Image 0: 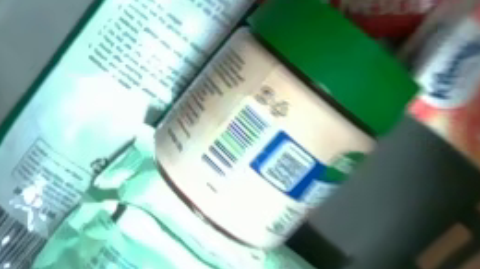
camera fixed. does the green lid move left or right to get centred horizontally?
left
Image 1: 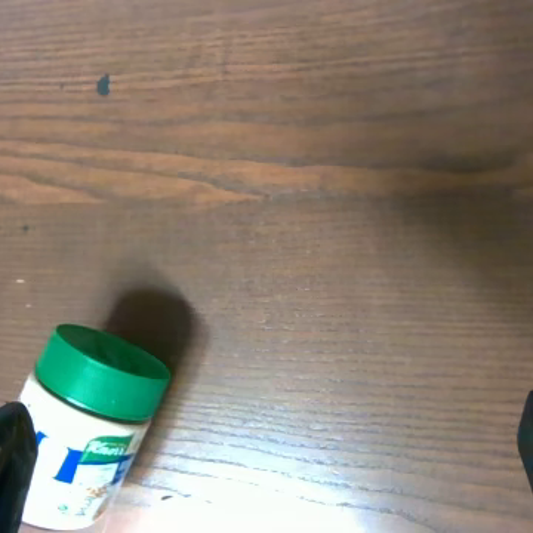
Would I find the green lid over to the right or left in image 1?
left
